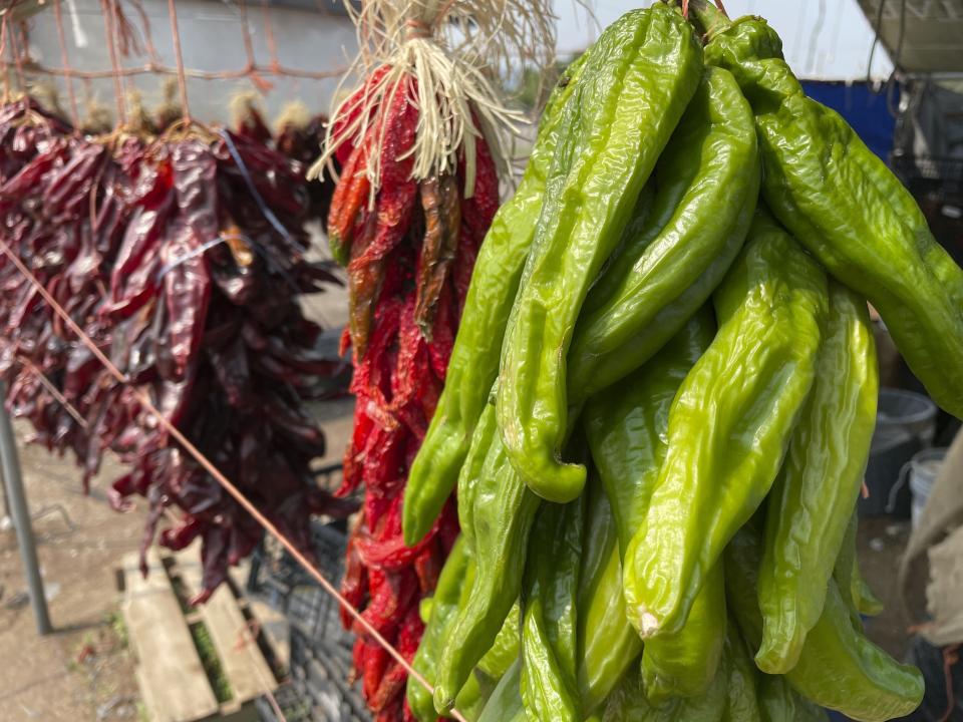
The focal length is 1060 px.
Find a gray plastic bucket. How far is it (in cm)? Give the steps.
Position in the image: (896, 449)
Edge pixels: (878, 515), (911, 391)
Size in the image = sqrt((911 - 878)^2 + (515 - 391)^2) = 128 px
Actual size: about 35.0 cm
Depth = focal length * actual size / size in the image = 1060 * 35.0 / 128 = 289.8 cm
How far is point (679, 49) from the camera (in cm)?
96.2
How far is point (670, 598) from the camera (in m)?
0.907
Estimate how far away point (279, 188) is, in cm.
164.0
